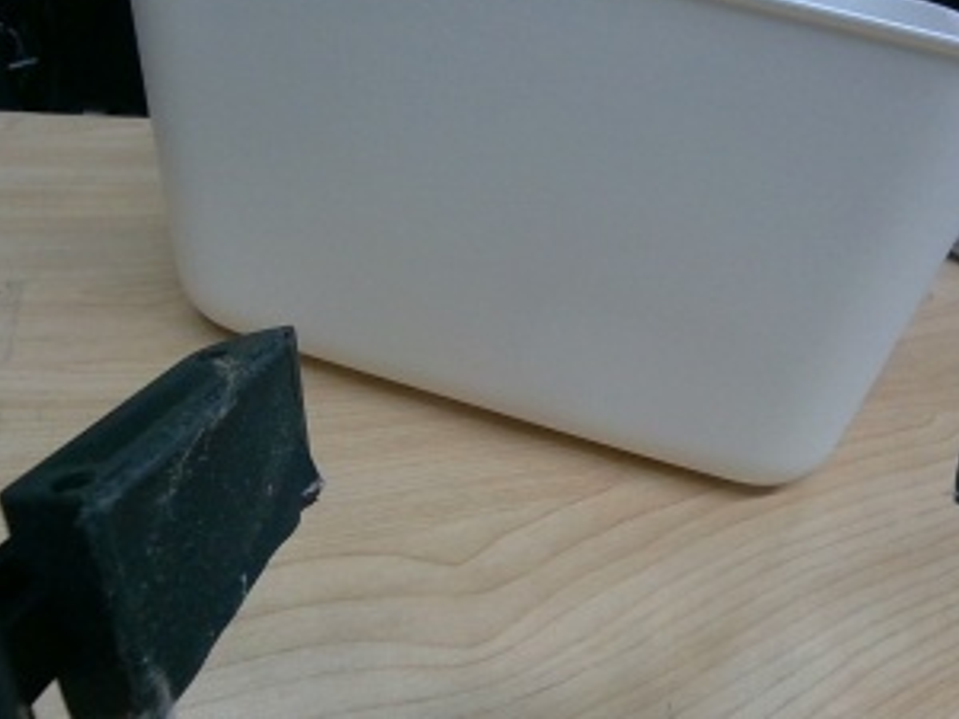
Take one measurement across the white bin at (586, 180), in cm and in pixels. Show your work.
True size ≈ 23.3 cm
Opposite edges: (142, 50), (933, 270)
Size in pixels = √((933 − 142)² + (270 − 50)²) = 821 px
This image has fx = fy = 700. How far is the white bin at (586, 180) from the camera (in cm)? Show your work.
Depth = focal length × true size ÷ size in pixels = 700 × 23.3 ÷ 821 = 19.9 cm
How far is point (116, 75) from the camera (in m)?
1.575
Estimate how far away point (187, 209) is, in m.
0.222
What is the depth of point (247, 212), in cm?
21.7
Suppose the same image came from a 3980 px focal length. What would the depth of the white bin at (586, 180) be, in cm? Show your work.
Depth = focal length × true size ÷ size in pixels = 3980 × 23.3 ÷ 821 = 113.0 cm
